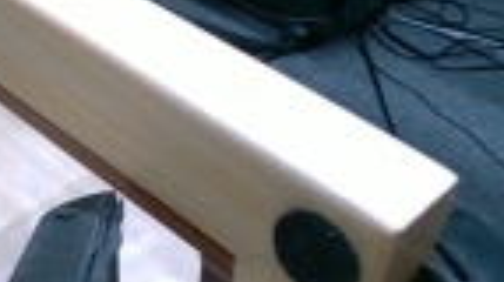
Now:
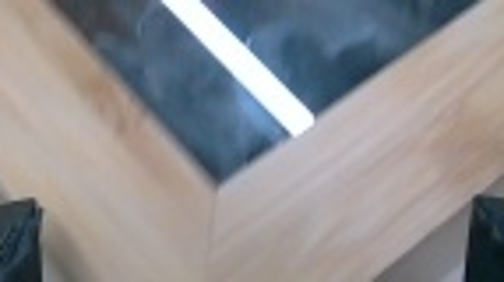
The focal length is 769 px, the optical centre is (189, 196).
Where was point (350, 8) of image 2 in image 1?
out of view
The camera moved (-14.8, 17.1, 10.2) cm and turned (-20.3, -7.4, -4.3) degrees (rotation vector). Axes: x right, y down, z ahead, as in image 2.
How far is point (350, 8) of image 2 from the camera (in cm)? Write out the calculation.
Match in image 1: out of view, so can't triangulate
Depth ≈ 15.8 cm
